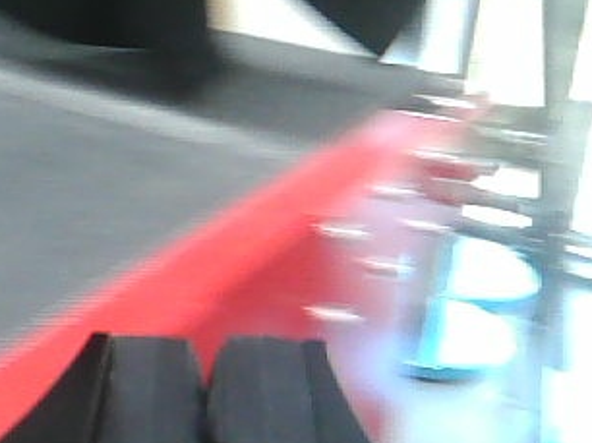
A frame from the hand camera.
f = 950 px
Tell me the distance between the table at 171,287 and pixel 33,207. 11.7cm.
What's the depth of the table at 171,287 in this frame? 49.7cm.
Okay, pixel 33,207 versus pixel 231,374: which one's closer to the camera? Pixel 231,374.
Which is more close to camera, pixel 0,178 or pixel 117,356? Pixel 117,356.
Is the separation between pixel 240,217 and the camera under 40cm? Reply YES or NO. NO.
